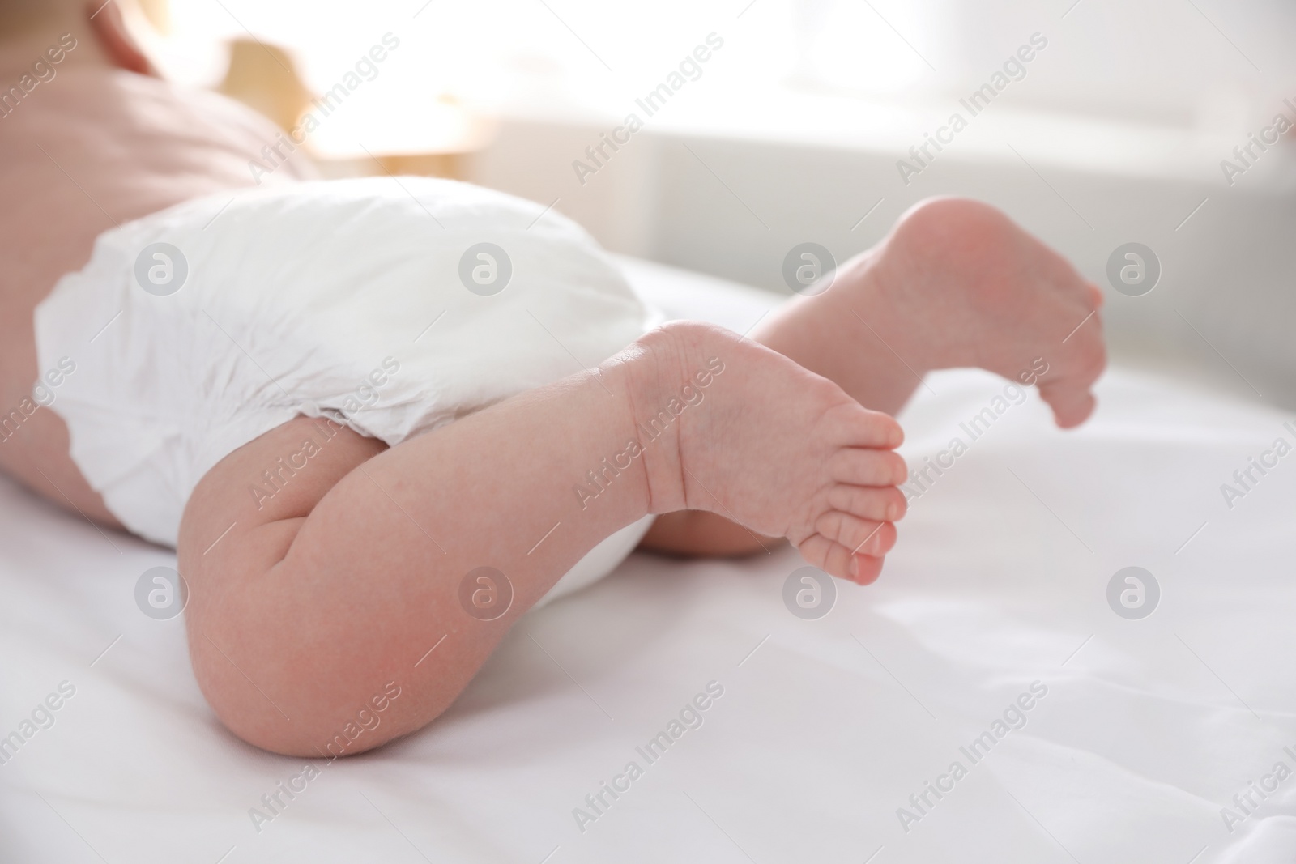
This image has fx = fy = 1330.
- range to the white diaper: 36.2 centimetres
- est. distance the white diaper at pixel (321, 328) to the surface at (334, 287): 1.5 centimetres
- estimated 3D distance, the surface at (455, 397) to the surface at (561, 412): 3.3 centimetres
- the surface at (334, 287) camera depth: 37.0 centimetres
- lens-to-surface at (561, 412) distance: 33.7 centimetres
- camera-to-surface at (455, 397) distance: 35.2 centimetres
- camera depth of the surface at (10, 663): 34.4 centimetres
